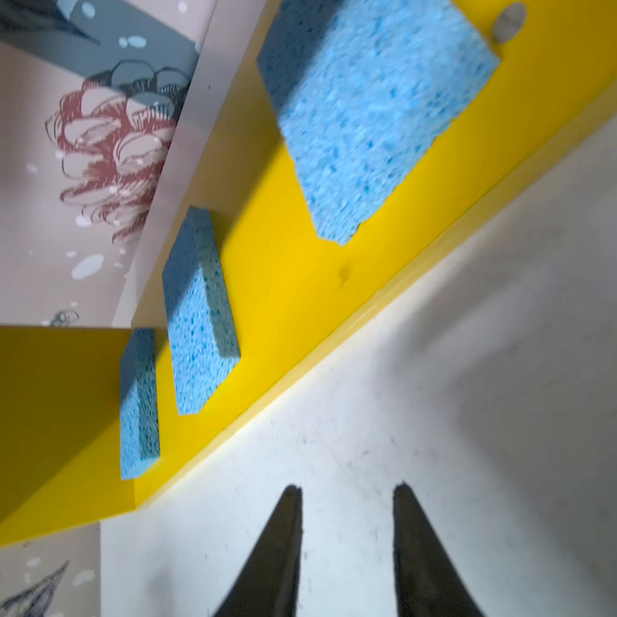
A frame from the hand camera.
From the lens, the blue sponge located at <373, 69> is about 11.9 centimeters away.
Relative to the gripper, the light-blue sponge located at <137, 369> is on the left.
To be level with the light-blue sponge located at <137, 369>, the gripper must still advance 20.4 centimeters.
The in-plane displacement between the gripper axis and the blue sponge located at <373, 69> amounts to 0.8 centimeters right and 10.2 centimeters up.
